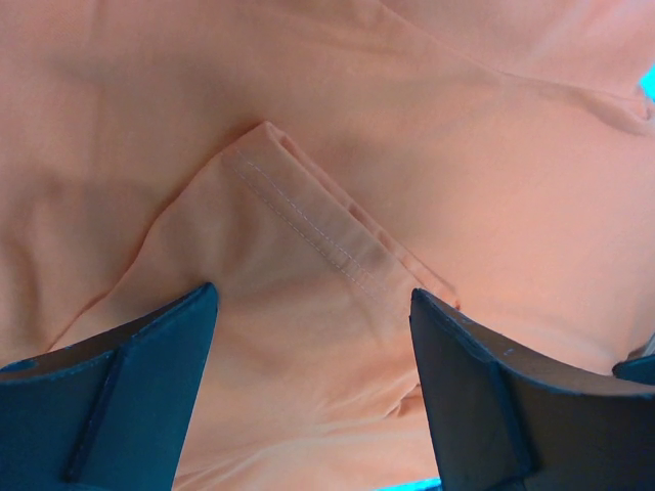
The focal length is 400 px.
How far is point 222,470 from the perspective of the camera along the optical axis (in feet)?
0.66

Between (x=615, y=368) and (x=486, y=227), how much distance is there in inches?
12.66

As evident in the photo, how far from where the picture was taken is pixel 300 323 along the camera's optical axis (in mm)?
171

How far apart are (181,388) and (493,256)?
0.549ft

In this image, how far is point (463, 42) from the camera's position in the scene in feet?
0.46

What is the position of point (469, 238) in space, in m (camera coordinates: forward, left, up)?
(0.198, -0.071, 0.005)

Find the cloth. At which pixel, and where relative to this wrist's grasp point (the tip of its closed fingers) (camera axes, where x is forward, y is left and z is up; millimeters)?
[338, 153], offset (-5, -10, 52)

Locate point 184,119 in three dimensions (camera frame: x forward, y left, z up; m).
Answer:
(0.116, 0.041, 0.038)

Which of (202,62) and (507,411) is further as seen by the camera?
(202,62)

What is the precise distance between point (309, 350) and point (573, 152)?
161mm

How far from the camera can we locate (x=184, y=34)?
105mm

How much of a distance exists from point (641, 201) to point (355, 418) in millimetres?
222

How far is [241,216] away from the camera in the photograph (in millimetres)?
138

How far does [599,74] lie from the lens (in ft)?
0.58

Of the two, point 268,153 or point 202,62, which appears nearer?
point 202,62

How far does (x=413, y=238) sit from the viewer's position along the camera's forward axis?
18.2 centimetres

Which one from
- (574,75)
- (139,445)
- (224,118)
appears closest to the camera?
(139,445)

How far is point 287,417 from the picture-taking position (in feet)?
0.63
